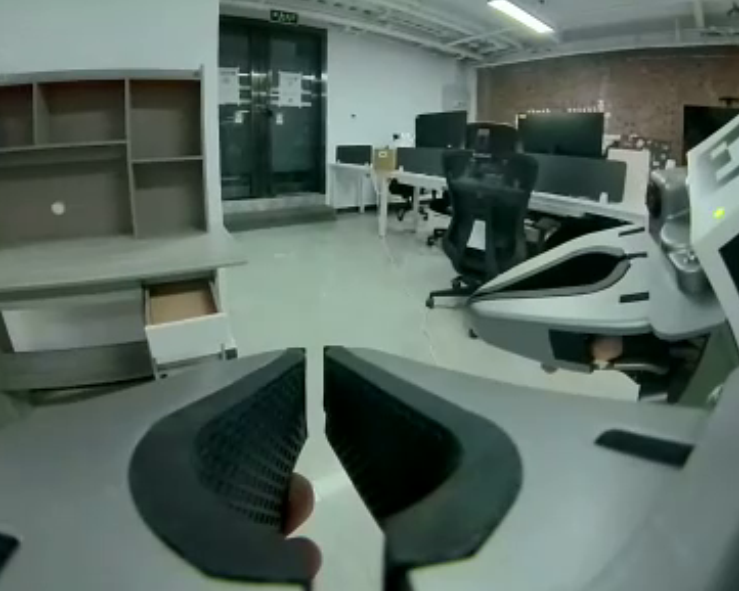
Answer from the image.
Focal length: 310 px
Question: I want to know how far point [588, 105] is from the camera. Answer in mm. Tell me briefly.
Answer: Point [588, 105] lies at roughly 3741 millimetres from the camera.

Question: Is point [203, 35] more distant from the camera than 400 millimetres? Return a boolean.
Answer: True

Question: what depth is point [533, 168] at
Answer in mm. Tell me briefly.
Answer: The camera is separated from point [533, 168] by 1376 millimetres.

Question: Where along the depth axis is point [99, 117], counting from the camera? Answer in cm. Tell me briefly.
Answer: The camera sees point [99, 117] at a depth of 67.4 centimetres.

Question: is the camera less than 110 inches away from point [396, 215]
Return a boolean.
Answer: False

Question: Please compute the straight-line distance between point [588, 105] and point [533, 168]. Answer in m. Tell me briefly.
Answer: Point [588, 105] and point [533, 168] sit about 4.091 metres from each other.

